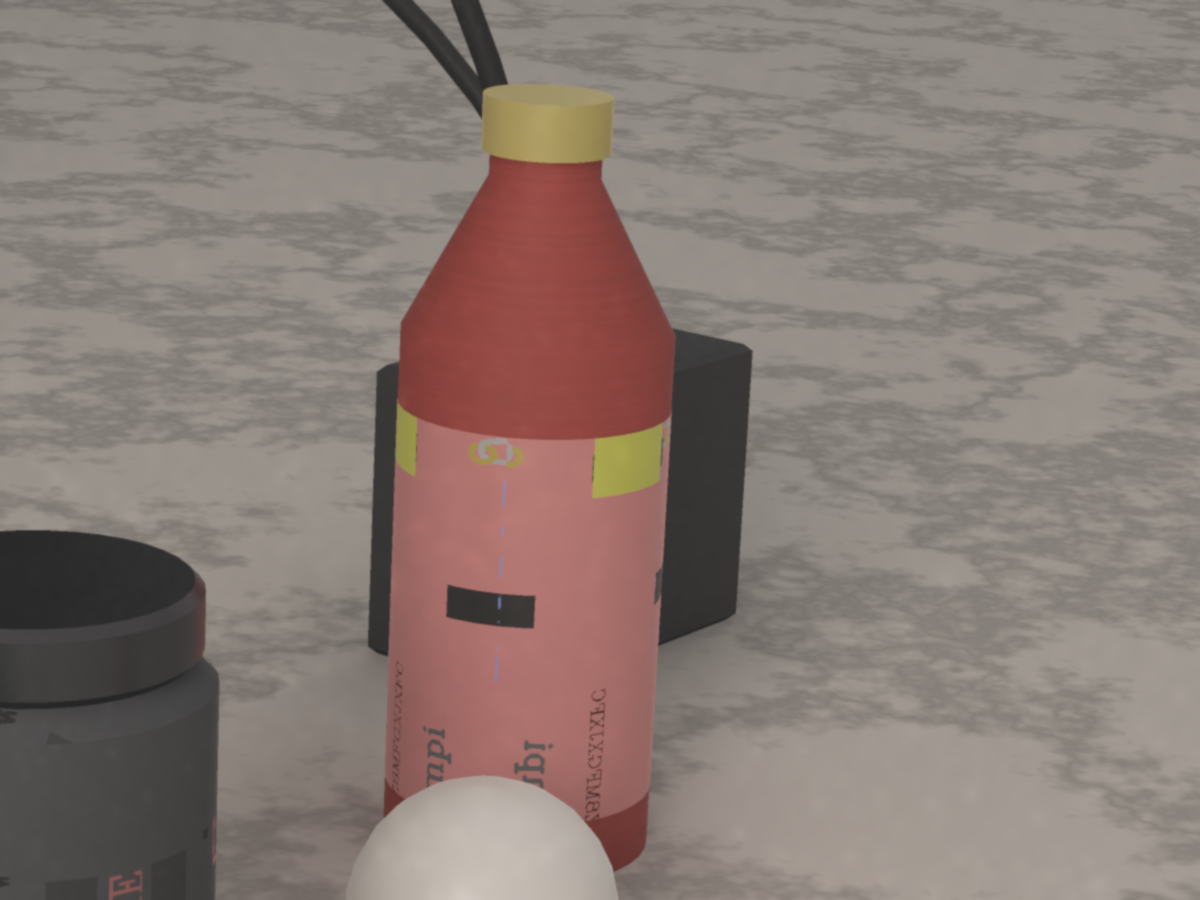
does the camera sit more than 0.6 metres from the bottle located at (532, 484)
(Y/N) Answer: Y
I'd like to know the distance between the spot at pixel (405, 456) and the bottle located at (532, 484). Answer: Approx. 0.035 metres
Depth of the spot at pixel (954, 663) from the viewer? Answer: Approx. 0.936 metres
Tell me the distance between the camera and the spot at pixel (1188, 5). Answer: Approx. 2.414 metres
